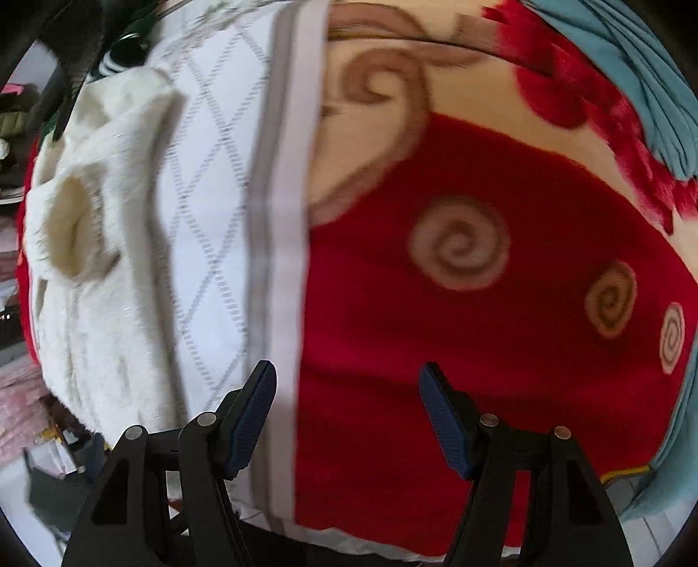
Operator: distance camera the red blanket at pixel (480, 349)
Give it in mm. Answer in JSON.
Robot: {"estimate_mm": 126}
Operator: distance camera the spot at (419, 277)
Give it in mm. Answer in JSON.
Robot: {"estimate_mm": 128}
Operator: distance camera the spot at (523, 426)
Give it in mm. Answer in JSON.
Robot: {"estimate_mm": 123}
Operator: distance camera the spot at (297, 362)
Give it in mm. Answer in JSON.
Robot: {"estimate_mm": 149}
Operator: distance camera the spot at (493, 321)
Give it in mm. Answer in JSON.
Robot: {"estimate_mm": 122}
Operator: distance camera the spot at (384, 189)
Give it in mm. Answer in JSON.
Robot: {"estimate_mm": 124}
